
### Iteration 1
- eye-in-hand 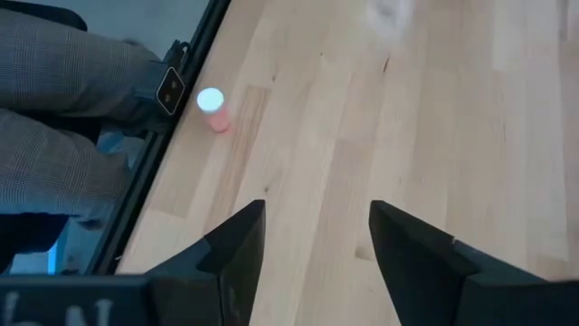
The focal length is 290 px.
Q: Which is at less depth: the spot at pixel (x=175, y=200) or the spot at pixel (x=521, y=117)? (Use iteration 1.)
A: the spot at pixel (x=175, y=200)

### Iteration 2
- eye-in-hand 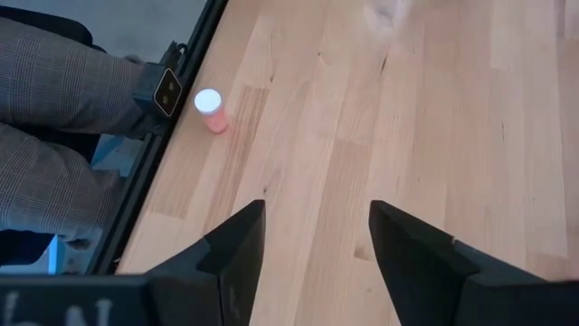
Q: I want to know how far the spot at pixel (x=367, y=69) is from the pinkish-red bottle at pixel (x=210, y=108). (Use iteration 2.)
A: 22 cm

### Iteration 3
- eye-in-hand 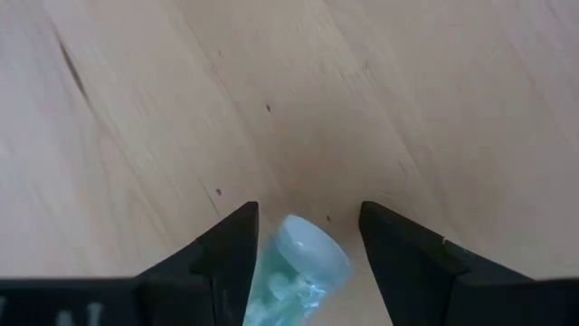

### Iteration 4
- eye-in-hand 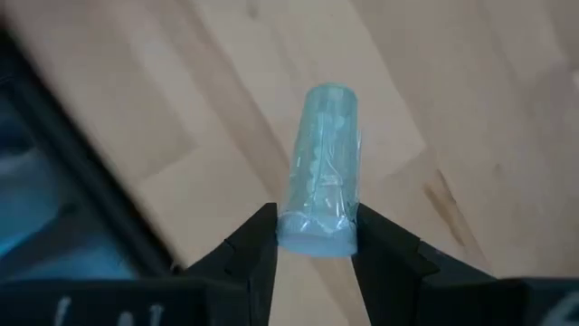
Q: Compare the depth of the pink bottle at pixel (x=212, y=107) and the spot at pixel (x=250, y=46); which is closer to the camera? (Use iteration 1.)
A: the pink bottle at pixel (x=212, y=107)
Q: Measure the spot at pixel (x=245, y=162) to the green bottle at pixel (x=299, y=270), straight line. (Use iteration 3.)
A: 5 cm
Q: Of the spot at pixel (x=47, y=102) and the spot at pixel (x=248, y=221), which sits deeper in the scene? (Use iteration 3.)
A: the spot at pixel (x=47, y=102)
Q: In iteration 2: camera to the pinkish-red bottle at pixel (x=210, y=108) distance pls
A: 29 cm
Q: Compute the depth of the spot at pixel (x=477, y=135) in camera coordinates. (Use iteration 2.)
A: 37 cm
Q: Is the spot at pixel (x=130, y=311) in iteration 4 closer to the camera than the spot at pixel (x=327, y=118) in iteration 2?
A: yes
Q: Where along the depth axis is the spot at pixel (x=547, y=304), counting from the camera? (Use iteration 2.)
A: 4 cm
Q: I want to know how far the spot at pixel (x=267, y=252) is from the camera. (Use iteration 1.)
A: 31 cm
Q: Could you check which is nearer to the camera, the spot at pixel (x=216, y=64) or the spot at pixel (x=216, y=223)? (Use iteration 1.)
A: the spot at pixel (x=216, y=223)
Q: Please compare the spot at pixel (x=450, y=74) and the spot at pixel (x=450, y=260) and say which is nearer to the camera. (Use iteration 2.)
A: the spot at pixel (x=450, y=260)
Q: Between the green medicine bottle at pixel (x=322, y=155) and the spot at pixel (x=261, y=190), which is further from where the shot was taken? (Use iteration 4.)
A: the spot at pixel (x=261, y=190)
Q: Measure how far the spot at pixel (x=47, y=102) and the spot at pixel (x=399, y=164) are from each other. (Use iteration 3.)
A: 15 cm
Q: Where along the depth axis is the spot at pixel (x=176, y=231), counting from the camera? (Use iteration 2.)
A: 32 cm
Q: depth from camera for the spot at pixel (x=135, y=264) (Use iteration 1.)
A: 30 cm
